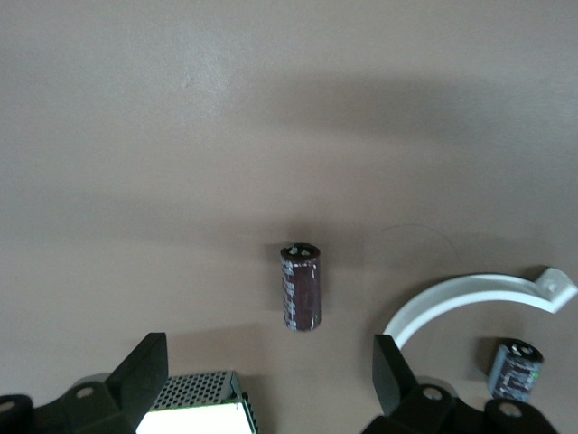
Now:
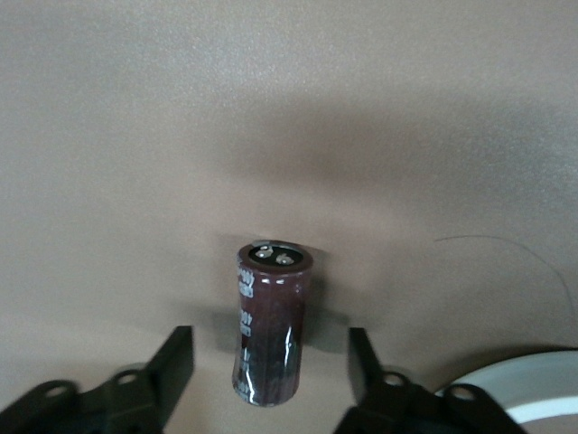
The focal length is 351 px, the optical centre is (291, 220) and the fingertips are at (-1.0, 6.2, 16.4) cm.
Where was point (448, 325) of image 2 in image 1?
[395, 274]
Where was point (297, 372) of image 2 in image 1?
[319, 312]
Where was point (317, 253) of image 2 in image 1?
[321, 246]
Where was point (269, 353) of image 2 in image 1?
[305, 303]
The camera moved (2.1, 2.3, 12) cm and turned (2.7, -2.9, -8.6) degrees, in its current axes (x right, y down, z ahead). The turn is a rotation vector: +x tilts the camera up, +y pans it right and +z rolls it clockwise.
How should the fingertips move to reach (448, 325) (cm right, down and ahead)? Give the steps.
In image 1: (395, 274)
Lens distortion: small
With the camera's turn undone = (395, 274) rotated by (-2.7, 2.9, 8.6) degrees = (405, 309)
Shift in x = 405 - 448 = -43 px
Pixels from centre = 405 - 291 = 114 px
Depth = (focal length × move right - pixels from centre × move ahead) / shift = (351 × 2.1 - 114 × 12) / (-43) = (737.1 - 1368) / (-43) = -630.9 / (-43) = 14.7 cm
Right of the camera = (x - centre x) × depth / focal length = (448 - 291) × 14.7 / 351 = 6.6 cm
Down from the camera = (y - centre y) × depth / focal length = (325 - 220) × 14.7 / 351 = 4.4 cm
Offset = (right, down, depth) - fingertips = (6.6, 4.4, 14.7) - (-1.0, 6.2, 16.4) = (7.6, -1.8, -1.7) cm
Would the fingertips close on that exact spot? no
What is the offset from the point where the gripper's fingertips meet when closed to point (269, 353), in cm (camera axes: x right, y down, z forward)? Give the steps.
In image 1: (305, 303)
Lens distortion: small
With the camera's turn undone = (305, 303) rotated by (-2.7, 2.9, 8.6) degrees = (309, 323)
Shift in x = 309 - 269 = 40 px
Pixels from centre = 309 - 291 = 18 px
Depth = (focal length × move right - pixels from centre × move ahead) / shift = (351 × 2.1 - 18 × 12) / 40 = (737.1 - 216) / 40 = 521.1 / 40 = 13.0 cm
Right of the camera = (x - centre x) × depth / focal length = (269 - 291) × 13.0 / 351 = -0.8 cm
Down from the camera = (y - centre y) × depth / focal length = (353 - 220) × 13.0 / 351 = 4.9 cm
Offset = (right, down, depth) - fingertips = (-0.8, 4.9, 13.0) - (-1.0, 6.2, 16.4) = (0.2, -1.3, -3.4) cm
Would the fingertips close on that exact spot? maybe
